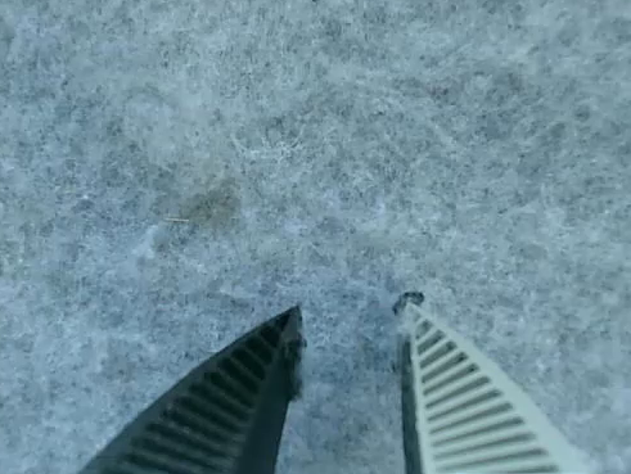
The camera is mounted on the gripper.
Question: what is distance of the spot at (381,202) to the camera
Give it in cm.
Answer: 13.2 cm

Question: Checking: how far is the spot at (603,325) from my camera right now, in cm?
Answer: 12.0 cm

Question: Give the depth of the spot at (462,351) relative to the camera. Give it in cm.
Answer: 10.4 cm

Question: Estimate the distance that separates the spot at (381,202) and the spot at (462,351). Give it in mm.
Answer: 42 mm

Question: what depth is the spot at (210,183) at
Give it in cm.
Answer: 14.1 cm

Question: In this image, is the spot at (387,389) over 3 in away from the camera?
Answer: yes

